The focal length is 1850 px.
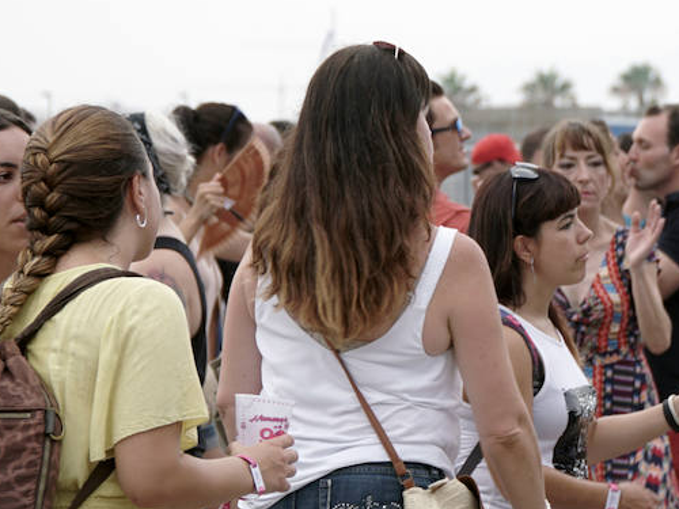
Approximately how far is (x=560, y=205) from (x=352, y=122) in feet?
3.20

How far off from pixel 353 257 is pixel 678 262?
3.99 meters

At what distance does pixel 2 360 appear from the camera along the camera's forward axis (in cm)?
359

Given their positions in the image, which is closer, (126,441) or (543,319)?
(126,441)

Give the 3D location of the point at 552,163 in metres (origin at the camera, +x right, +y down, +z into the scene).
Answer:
(0.85, -0.36, 7.33)

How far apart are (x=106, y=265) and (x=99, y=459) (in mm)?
395

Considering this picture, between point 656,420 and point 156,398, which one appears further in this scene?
point 656,420

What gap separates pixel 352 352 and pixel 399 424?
185 millimetres

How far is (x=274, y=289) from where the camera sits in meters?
4.14

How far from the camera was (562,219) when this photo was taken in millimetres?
4843

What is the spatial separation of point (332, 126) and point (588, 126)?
357 cm

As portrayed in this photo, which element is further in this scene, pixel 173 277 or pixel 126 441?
pixel 173 277

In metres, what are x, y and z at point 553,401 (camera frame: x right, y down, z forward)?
(0.54, 0.37, 4.66)

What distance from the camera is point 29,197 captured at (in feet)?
12.5

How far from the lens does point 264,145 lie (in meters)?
7.52

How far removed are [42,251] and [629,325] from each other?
375 centimetres

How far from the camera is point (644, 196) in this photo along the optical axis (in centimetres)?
819

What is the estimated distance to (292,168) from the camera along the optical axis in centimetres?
413

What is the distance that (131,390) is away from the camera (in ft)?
11.7

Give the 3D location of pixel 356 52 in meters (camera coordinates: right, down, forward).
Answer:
(0.04, -0.45, 4.10)

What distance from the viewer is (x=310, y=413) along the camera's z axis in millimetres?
4024
